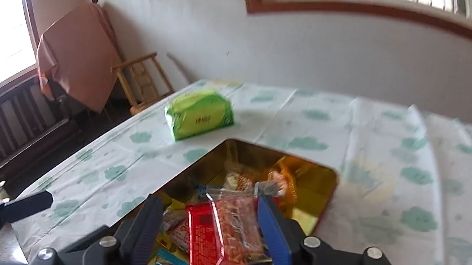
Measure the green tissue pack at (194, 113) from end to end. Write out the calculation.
True size ≈ 13.4 cm
Opposite edges: (167, 121), (230, 103)
Size in pixels = √((230 - 167)² + (121 - 103)²) = 66 px
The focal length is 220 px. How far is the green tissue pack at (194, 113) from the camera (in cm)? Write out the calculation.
Depth = focal length × true size / size in pixels = 220 × 13.4 / 66 = 44.7 cm
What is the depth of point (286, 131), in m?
0.419
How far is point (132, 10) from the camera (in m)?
1.708
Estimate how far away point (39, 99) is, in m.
1.992
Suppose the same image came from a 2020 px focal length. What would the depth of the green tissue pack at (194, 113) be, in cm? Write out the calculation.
Depth = focal length × true size / size in pixels = 2020 × 13.4 / 66 = 410.1 cm
